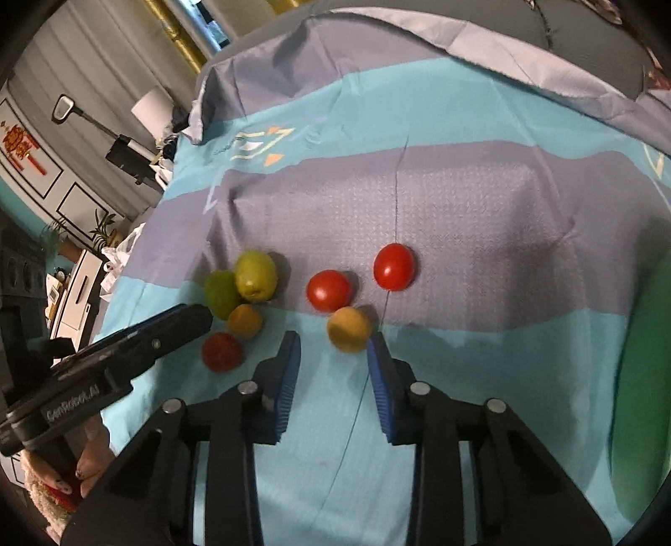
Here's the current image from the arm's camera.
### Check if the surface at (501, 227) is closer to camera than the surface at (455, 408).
no

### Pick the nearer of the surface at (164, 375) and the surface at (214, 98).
the surface at (164, 375)

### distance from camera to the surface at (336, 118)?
31.0 cm

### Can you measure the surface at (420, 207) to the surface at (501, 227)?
5.8 cm

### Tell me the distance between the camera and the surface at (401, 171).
17.4 cm

